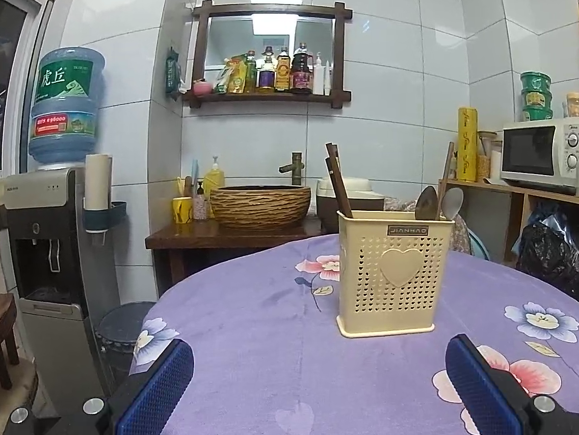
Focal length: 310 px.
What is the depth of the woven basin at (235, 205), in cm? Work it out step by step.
Actual size ~ 13.9 cm
Opposite edges: (260, 186), (260, 227)
Apparent size = 227 - 186 = 41 px
Depth = focal length * actual size / apparent size = 310 * 13.9 / 41 = 105.1 cm
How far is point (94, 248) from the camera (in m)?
0.823
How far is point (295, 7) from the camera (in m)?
1.156
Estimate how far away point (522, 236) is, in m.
0.890
